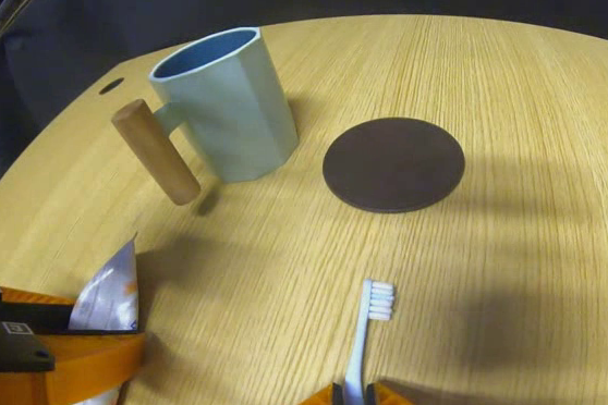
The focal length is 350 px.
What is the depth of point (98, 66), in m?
0.47
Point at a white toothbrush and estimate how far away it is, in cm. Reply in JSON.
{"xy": [376, 296], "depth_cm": 17.1}
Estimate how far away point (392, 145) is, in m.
0.23
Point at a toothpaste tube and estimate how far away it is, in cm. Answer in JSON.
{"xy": [106, 307], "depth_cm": 17.4}
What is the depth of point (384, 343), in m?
0.16
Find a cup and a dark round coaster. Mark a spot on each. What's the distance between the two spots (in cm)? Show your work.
Cup: at (217, 84), depth ~ 17.1 cm
Dark round coaster: at (396, 163), depth ~ 22.0 cm
Offset in the image plane ~ 11.4 cm
Depth offset = 22.0 - 17.1 = 4.9 cm
Total distance = sqrt(offset in the image plane**2 + depth offset**2) = sqrt(11.4**2 + 4.9**2) = 12.4 cm
